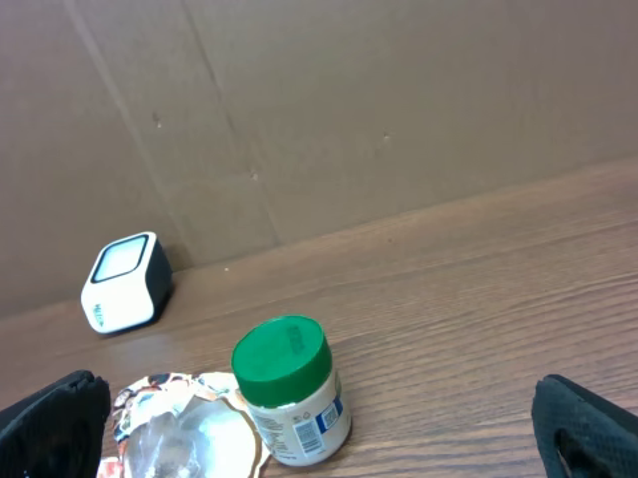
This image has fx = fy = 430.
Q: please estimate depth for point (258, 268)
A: Maybe 61.7 centimetres.
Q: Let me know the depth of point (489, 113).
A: Maybe 56.0 centimetres.
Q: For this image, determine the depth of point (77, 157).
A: 63.2 centimetres from the camera.
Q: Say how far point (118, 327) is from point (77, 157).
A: Roughly 26.1 centimetres.
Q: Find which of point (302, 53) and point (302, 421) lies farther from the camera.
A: Point (302, 53) is further away.
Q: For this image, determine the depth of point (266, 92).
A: About 57.1 centimetres.
